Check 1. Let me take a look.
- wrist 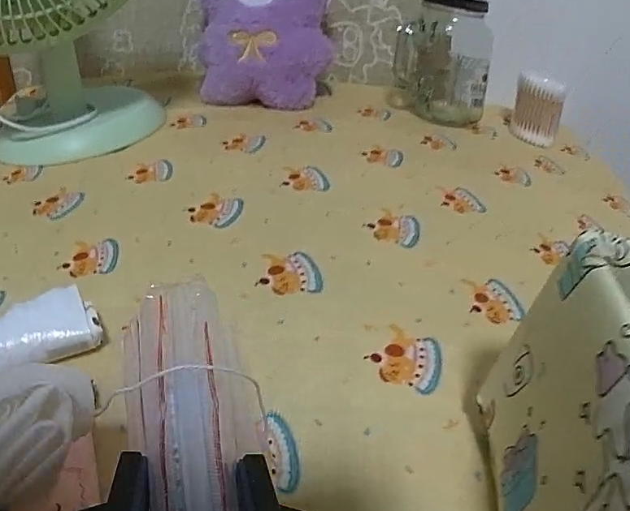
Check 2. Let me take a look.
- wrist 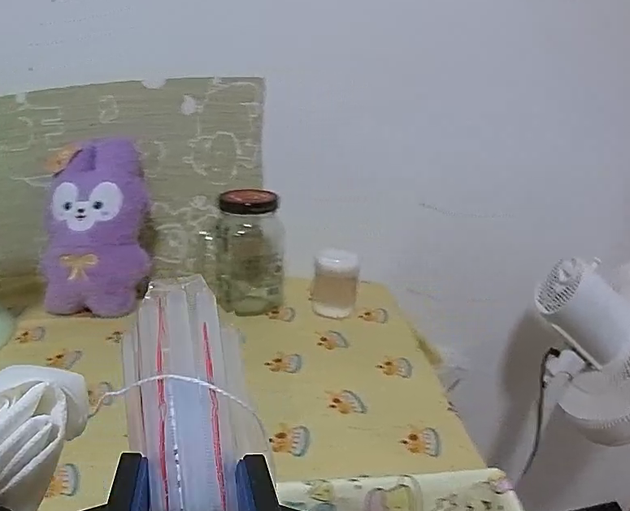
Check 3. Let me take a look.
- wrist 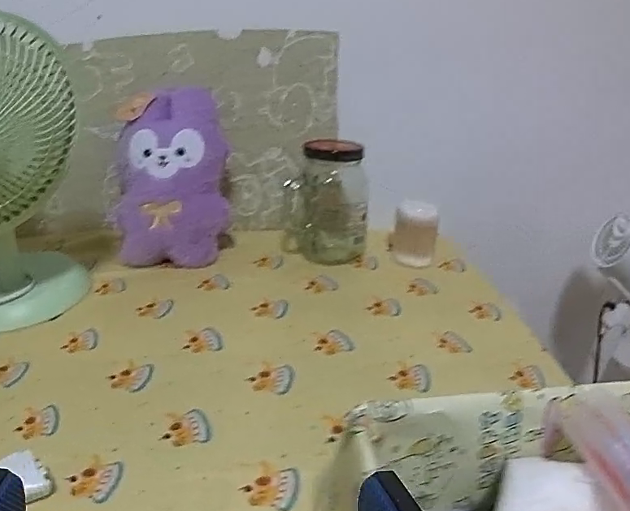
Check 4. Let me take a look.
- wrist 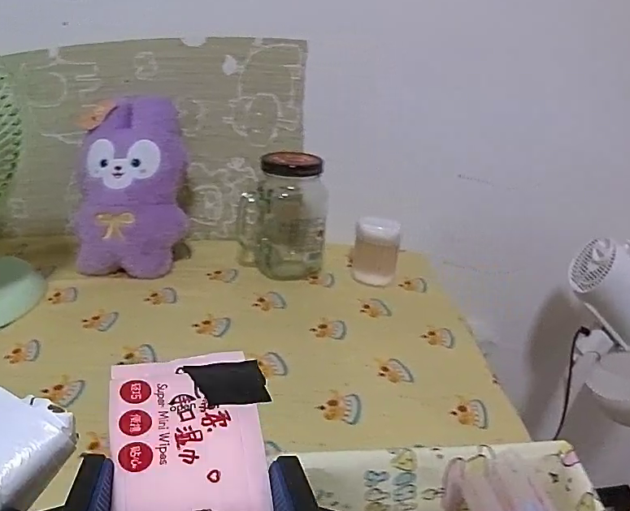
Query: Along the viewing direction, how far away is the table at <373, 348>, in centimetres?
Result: 48.0 cm
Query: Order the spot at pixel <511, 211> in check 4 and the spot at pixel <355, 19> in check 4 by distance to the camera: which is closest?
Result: the spot at pixel <355, 19> in check 4
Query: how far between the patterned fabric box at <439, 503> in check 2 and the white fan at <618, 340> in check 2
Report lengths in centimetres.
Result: 52.3 cm
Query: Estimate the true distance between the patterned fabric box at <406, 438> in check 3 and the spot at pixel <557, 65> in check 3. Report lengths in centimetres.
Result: 67.8 cm
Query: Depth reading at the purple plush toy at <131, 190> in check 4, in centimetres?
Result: 54.0 cm
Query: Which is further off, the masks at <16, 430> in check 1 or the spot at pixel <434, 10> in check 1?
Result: the spot at pixel <434, 10> in check 1
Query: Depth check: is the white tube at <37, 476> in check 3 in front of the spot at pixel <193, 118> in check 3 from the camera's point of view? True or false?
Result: true
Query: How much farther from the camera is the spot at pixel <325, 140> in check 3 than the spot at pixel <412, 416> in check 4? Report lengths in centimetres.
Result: 22.0 cm
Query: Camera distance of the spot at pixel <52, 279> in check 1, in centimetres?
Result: 25.6 cm
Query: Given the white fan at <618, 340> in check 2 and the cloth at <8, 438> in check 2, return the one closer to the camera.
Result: the cloth
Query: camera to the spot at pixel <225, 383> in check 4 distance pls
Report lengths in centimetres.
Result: 13.0 cm
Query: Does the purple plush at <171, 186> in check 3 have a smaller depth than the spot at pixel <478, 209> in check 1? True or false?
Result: false
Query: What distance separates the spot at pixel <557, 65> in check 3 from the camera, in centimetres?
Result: 67.4 cm
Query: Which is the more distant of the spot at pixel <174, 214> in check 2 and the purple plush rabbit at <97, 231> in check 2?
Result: the spot at pixel <174, 214> in check 2
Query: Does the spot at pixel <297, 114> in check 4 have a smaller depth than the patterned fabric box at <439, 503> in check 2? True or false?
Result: false
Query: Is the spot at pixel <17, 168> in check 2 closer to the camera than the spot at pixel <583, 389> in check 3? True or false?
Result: false
